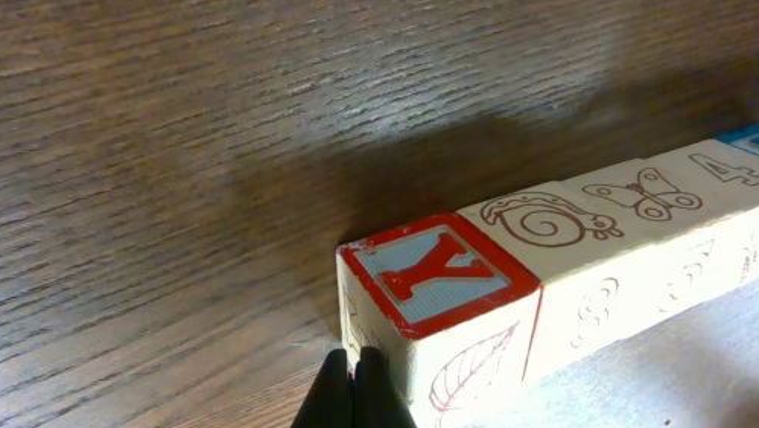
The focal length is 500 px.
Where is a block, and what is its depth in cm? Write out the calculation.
Location: (440, 296)
Edges: (366, 239), (509, 388)
Span in pixels = √((509 − 366)² + (388 − 239)²) = 207 px
True span ≈ 4.2 cm
Distance = focal length × true span ÷ span in pixels = 500 × 4.2 ÷ 207 = 10.1 cm
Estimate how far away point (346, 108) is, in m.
0.091
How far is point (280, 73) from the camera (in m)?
0.083
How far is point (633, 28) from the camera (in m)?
0.114
